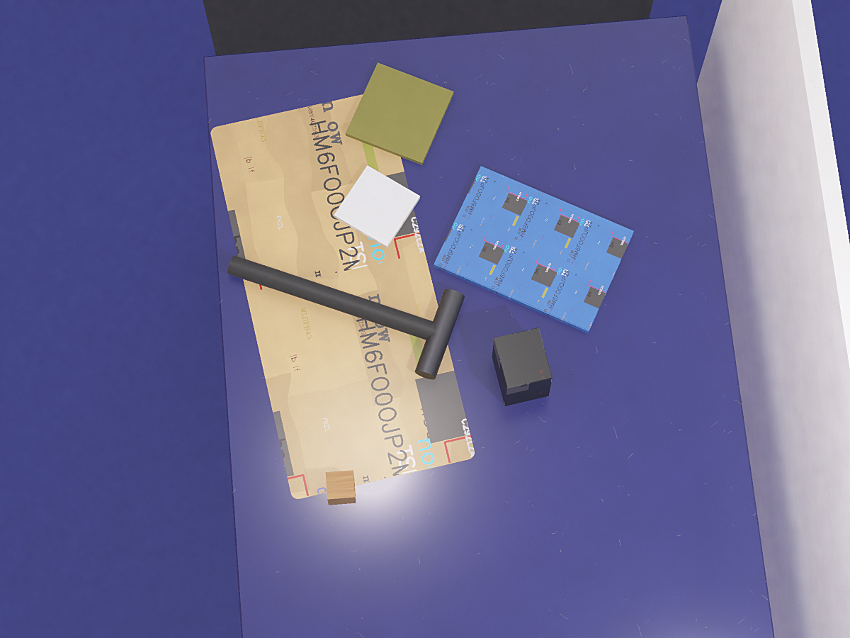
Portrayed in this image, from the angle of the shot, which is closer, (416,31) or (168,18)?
(416,31)

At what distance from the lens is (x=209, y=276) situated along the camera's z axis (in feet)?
11.448

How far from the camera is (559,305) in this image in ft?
8.472

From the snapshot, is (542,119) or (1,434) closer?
(542,119)

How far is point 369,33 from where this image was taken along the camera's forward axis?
3.086 meters

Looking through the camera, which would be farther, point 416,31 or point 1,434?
point 1,434

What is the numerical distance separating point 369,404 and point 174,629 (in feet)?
2.997

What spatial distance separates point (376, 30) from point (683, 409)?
840 mm

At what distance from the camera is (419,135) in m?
2.651

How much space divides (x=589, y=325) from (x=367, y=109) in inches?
15.59

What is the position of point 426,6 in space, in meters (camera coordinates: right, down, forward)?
(0.002, -0.448, 3.017)

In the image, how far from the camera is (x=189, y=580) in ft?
10.958

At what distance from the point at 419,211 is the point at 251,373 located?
294 millimetres

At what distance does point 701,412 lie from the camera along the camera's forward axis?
255.3 centimetres

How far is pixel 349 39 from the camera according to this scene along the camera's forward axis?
3.099 m

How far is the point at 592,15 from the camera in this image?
3.096 metres

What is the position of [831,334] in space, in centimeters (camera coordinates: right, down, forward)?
(43.1, 1.6, 222.9)

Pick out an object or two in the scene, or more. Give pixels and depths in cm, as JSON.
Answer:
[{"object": "tile", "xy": [399, 113], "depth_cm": 266.0}, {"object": "block", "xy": [341, 487], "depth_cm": 249.3}]
